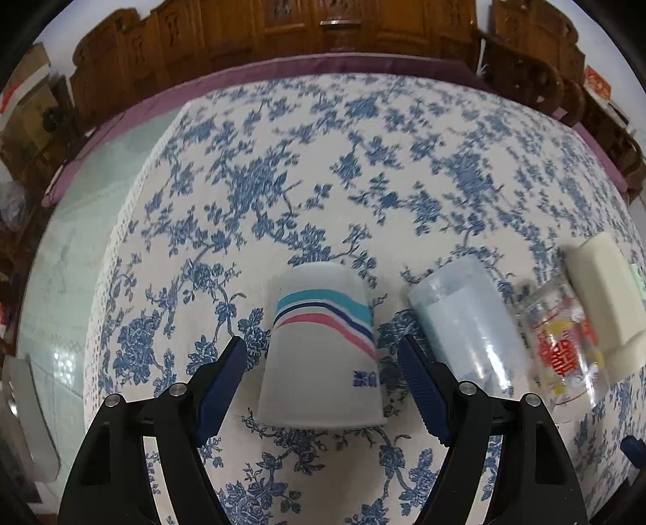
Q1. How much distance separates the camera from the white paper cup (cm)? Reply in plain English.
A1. Measured from the camera, the white paper cup is 11.1 cm away.

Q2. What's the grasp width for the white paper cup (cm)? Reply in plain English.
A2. Width-wise, the white paper cup comes in at 5.6 cm.

